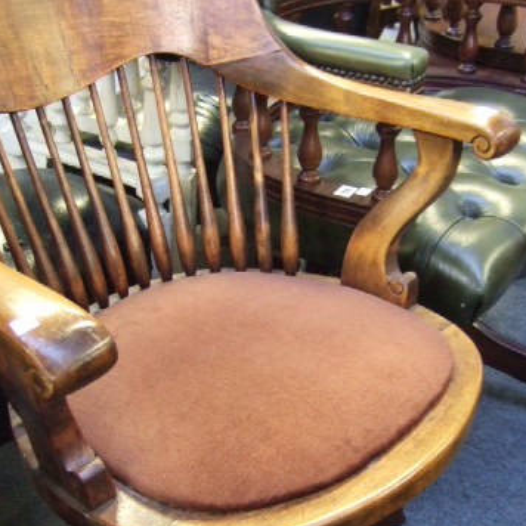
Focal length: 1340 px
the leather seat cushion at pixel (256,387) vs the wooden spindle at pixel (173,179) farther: the wooden spindle
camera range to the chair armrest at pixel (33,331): 1.22 m
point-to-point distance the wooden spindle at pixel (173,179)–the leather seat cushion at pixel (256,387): 0.36 m
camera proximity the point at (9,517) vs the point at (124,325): the point at (124,325)
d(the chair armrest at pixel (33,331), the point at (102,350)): 0.07 m
